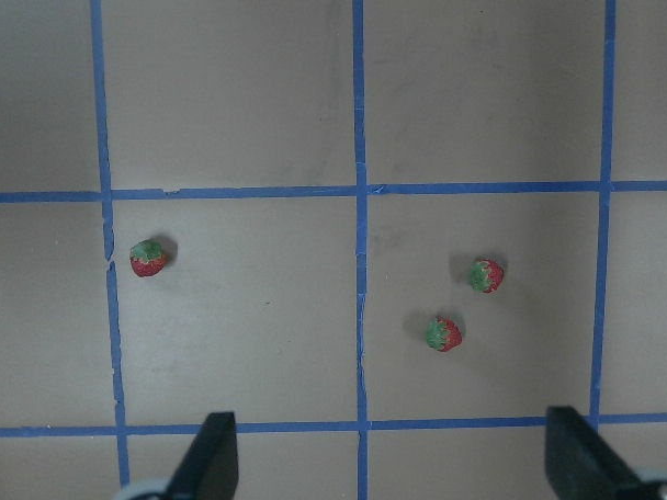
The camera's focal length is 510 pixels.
Q: If the end effector should aim straight at the strawberry seen at [148, 259], what in-plane move is needed, in cm?
A: 19.9 centimetres to the left, 0.7 centimetres up
Q: how far ahead of the gripper tips is the strawberry seen at [148, 259] along its axis
Use cm.
A: 30.7 centimetres
